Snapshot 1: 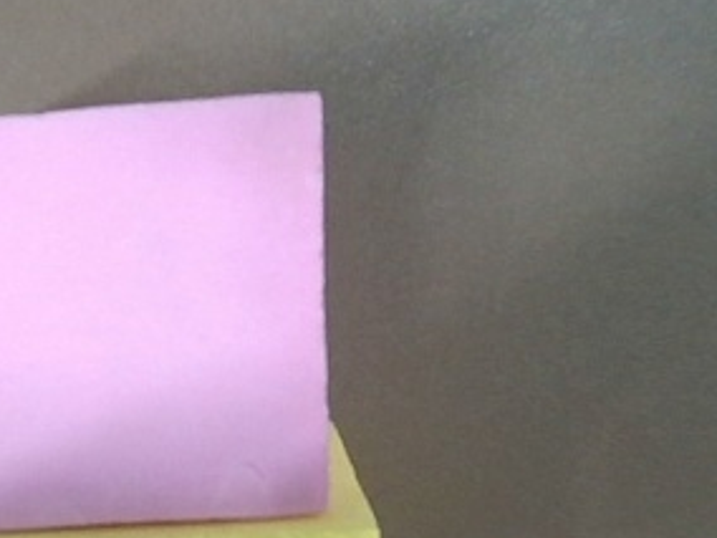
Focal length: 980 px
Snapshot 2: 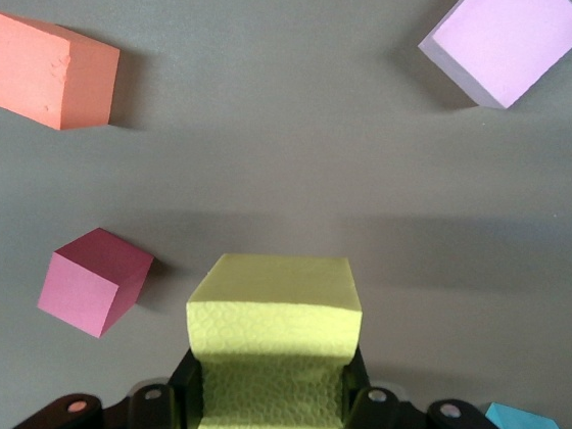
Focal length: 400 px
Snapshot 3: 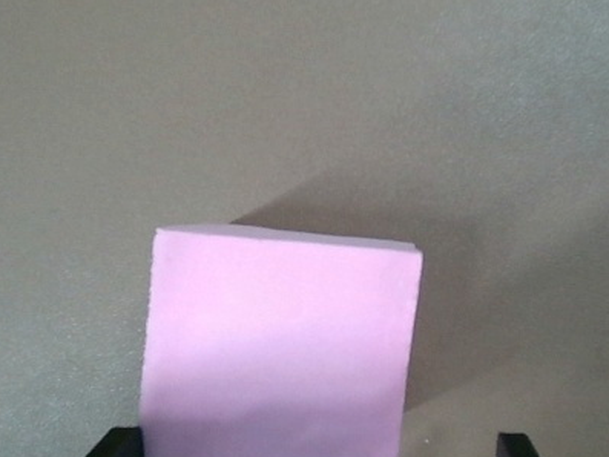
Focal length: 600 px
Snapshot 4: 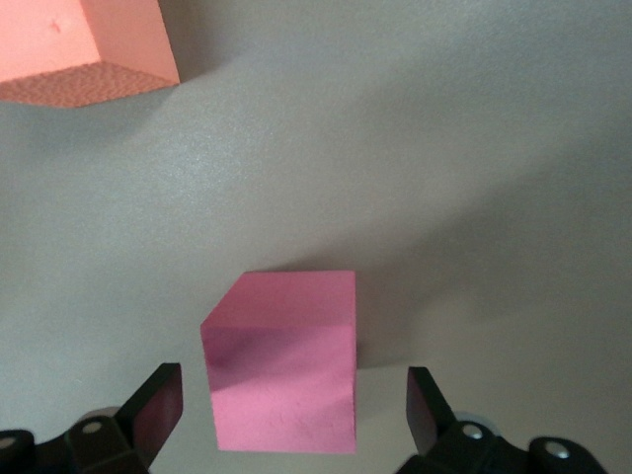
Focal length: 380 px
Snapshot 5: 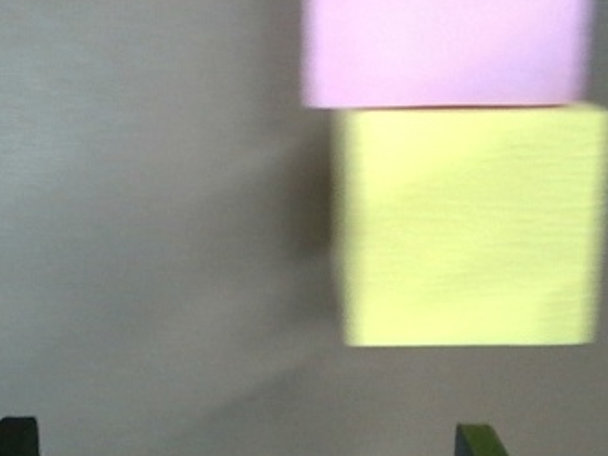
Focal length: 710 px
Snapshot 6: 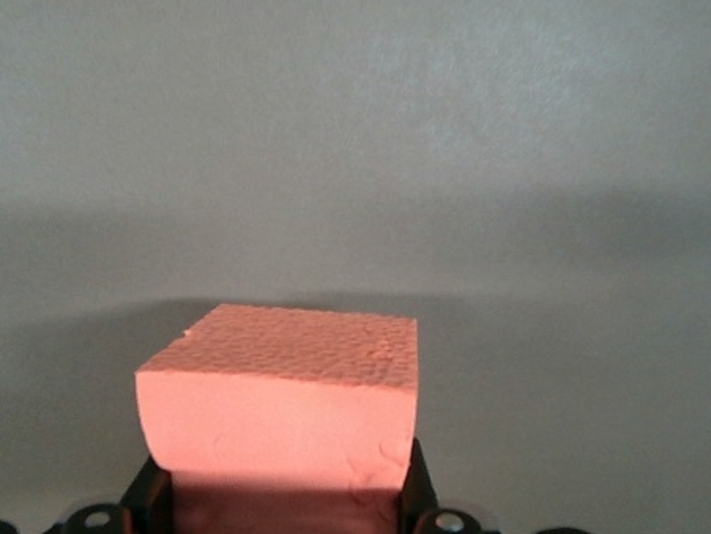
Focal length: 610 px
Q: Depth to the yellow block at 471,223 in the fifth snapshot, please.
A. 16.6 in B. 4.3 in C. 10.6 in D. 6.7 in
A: D
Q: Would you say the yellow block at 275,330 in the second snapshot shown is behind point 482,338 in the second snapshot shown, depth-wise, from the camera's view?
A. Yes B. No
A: B
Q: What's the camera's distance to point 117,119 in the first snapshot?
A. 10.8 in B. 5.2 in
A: B
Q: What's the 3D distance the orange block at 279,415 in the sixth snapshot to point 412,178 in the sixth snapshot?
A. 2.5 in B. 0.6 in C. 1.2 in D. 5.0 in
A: D
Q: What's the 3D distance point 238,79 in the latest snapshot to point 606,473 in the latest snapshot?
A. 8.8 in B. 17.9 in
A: A
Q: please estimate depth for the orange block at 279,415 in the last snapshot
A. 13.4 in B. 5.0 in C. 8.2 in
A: B
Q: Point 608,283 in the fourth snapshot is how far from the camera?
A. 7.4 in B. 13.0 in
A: A
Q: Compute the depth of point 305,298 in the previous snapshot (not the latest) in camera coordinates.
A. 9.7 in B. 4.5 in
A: A
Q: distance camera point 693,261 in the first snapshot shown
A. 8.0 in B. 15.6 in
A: A
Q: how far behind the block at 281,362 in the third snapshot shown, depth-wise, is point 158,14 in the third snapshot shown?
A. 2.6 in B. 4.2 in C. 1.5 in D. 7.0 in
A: A
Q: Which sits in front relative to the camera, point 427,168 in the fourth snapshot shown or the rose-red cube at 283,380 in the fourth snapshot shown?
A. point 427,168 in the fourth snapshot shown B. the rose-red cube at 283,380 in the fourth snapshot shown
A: B
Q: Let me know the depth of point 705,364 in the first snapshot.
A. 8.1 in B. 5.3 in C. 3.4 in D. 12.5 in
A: A
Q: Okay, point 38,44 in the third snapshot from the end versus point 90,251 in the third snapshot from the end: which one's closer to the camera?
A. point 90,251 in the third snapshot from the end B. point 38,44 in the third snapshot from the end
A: B
